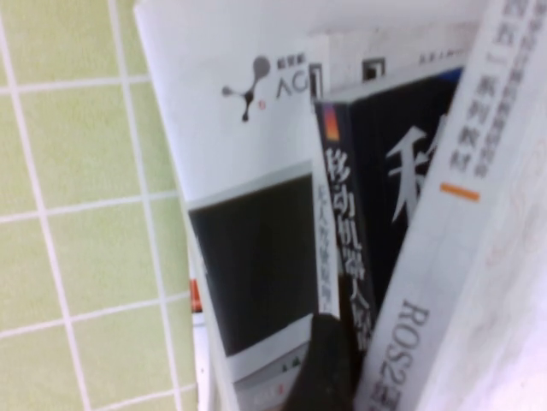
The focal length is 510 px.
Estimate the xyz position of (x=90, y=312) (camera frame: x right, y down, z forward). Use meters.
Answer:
(-0.071, 0.040, 0.208)

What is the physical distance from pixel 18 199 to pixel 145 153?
4.8 centimetres

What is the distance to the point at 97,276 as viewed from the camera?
0.671ft

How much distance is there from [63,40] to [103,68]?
0.01 m

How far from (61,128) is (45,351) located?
8.9 centimetres

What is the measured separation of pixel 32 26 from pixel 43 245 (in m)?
0.08

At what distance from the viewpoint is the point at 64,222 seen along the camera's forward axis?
194mm

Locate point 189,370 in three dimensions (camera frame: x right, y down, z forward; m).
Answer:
(-0.034, 0.071, 0.231)

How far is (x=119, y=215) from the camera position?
0.20m

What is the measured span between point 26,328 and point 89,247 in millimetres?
40

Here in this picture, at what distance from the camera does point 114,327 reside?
0.699 feet

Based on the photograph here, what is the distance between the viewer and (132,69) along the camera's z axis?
0.19 meters

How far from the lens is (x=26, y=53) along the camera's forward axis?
0.574ft

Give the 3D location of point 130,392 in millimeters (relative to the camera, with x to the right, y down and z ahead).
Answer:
(-59, 78, 224)

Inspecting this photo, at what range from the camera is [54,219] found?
19.3cm

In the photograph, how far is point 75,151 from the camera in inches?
7.42

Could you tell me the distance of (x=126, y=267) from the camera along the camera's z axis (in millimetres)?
207
